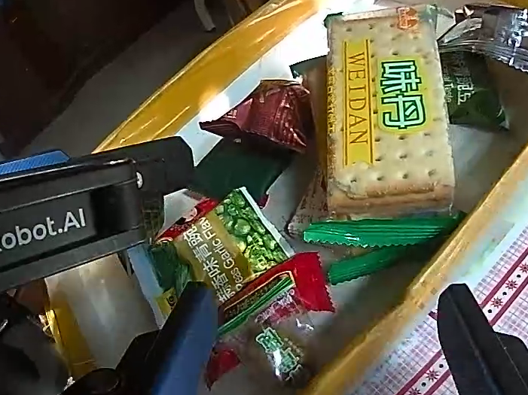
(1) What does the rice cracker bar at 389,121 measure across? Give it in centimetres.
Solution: 4.6 centimetres.
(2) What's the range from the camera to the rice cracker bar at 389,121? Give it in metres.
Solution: 0.174 metres.
